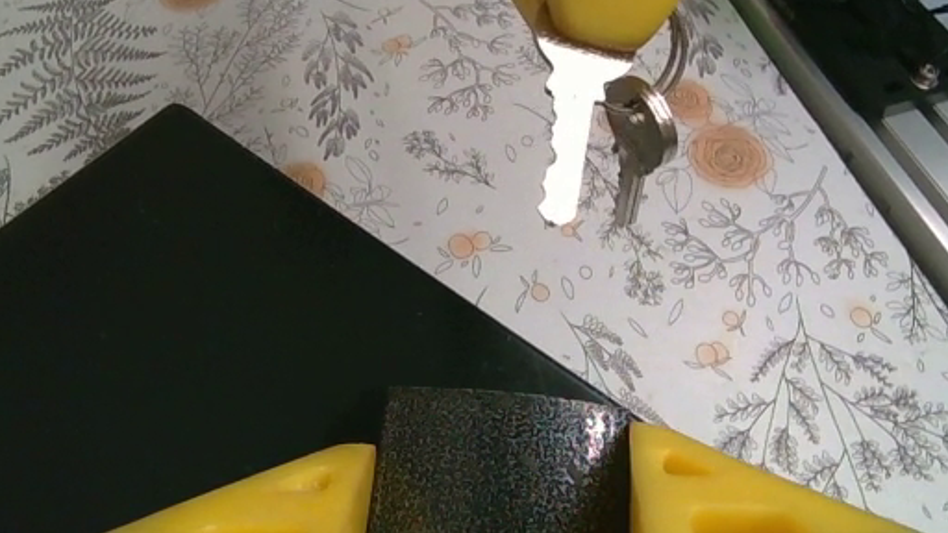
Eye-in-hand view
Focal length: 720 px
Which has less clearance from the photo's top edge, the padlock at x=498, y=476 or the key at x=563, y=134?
The key

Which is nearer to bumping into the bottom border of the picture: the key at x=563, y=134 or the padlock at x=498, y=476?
The padlock

